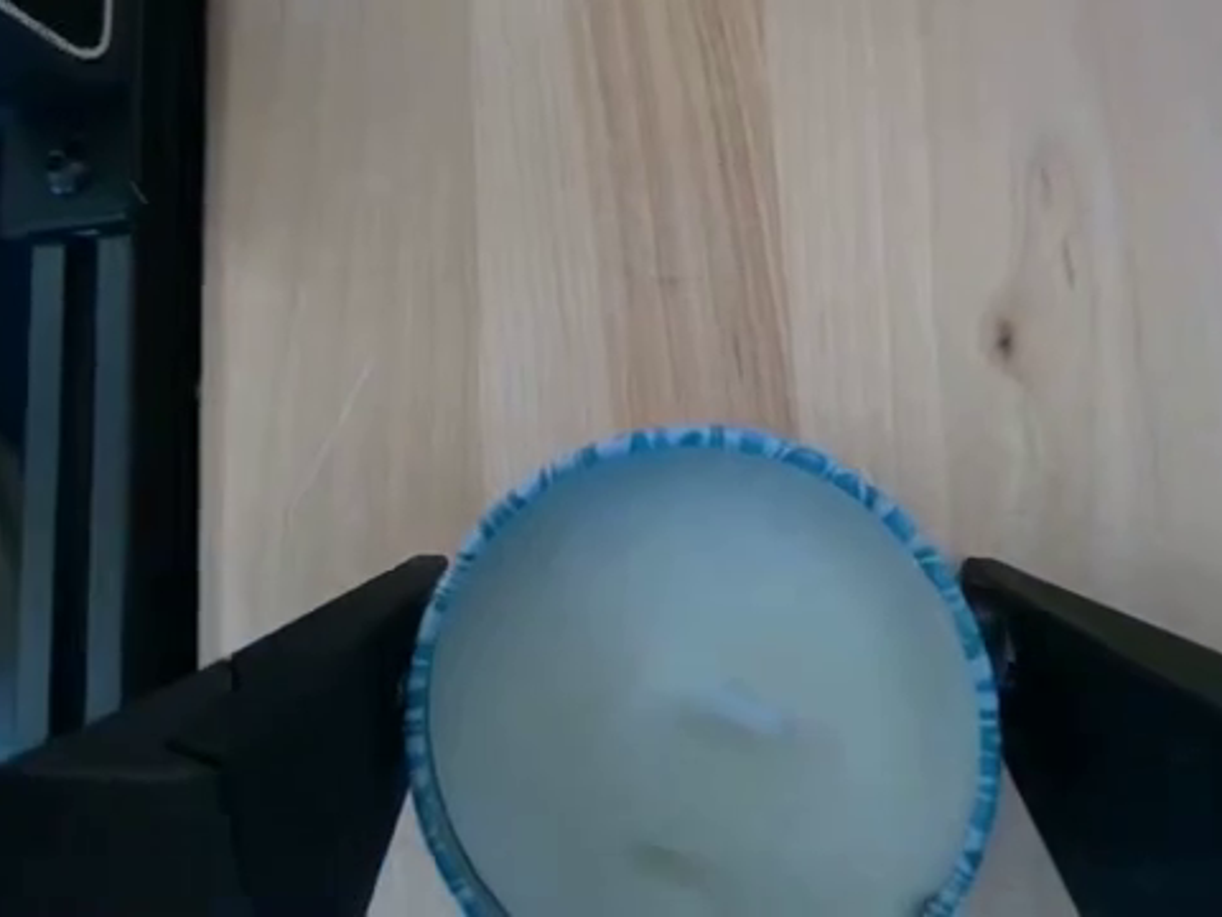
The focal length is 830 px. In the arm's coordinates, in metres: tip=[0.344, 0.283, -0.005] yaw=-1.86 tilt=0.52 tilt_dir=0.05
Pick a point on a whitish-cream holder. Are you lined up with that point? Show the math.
Whitish-cream holder: pixel (703, 686)
Going straight down, the gripper lands at: (715, 594)
Error right in the picture ≈ 0.000 m
Error up in the picture ≈ -0.009 m
Picture right, in the arm's axes = (cos(yaw), sin(yaw)) = (cos(-1.86), sin(-1.86)) = (-0.285, -0.958)
Picture up, in the arm's axes = (-sin(yaw), cos(yaw)) = (0.958, -0.285)
Move = error right * picture right + error up * picture up = 0.000 * (-0.285, -0.958) + (-0.009) * (0.958, -0.285) = (-0.009, 0.003) m
Target = tip + move = (0.344, 0.283) + (-0.009, 0.003) = (0.335, 0.286) m
Length of the move = sqrt((-0.009)^2 + 0.003^2) = 0.009 m
Lined up (within 0.02 m)? 0.009 < 0.02, so yes
